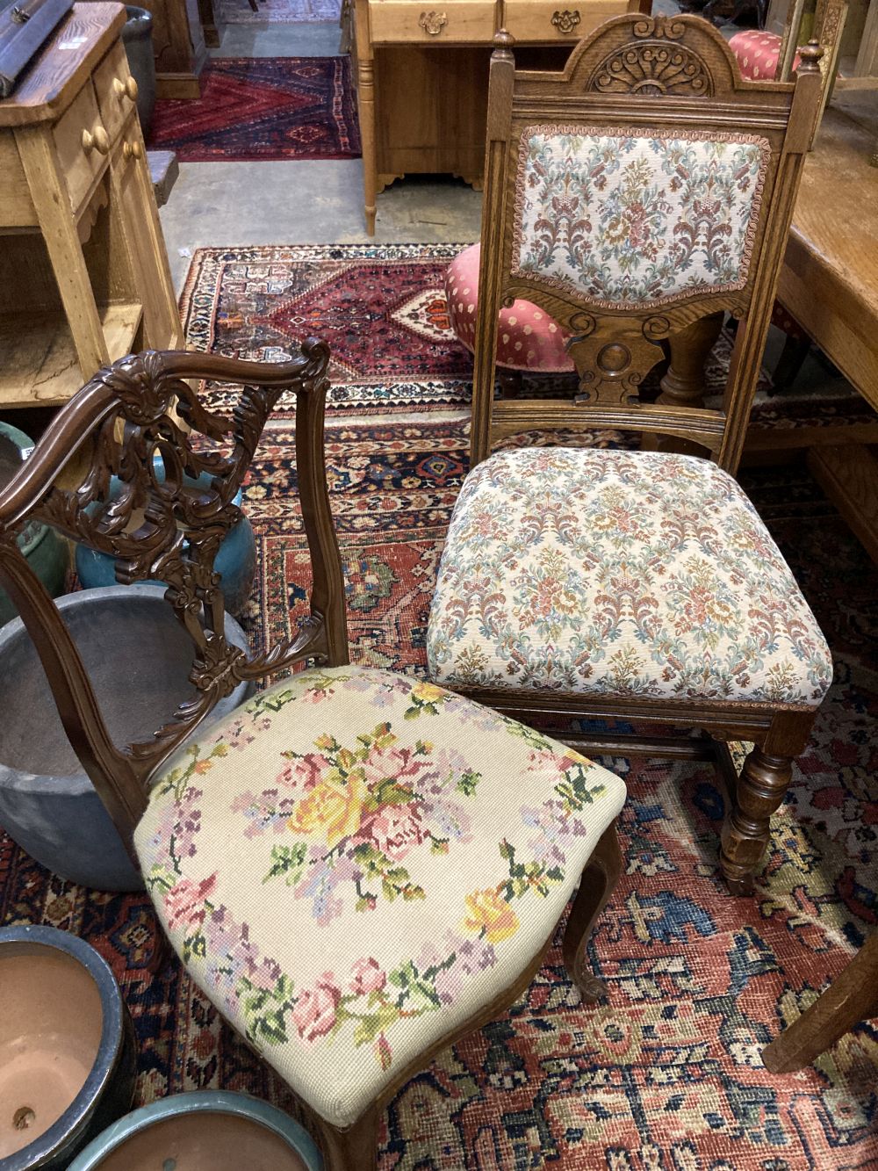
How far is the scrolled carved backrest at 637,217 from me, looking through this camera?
5.1 ft.

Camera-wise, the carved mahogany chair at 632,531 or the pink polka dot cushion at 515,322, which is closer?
The carved mahogany chair.

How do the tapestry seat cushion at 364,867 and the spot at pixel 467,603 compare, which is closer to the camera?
The tapestry seat cushion at 364,867.

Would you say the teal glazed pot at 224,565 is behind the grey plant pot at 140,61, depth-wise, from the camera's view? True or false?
False.

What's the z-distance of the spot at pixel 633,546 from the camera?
4.9 ft.

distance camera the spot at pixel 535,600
4.7 ft.

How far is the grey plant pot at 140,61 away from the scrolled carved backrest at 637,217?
8.7 ft.

